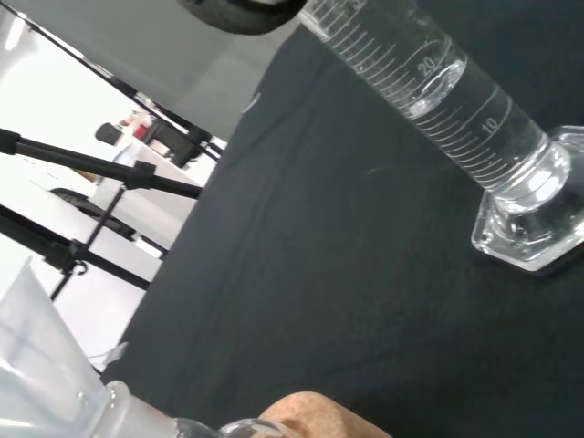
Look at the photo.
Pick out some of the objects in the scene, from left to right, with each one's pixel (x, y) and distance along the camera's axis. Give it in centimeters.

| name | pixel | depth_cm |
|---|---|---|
| clear plastic funnel | [49, 389] | 13.9 |
| black metal tripod stand | [68, 255] | 80.8 |
| clear graduated cylinder | [397, 48] | 16.9 |

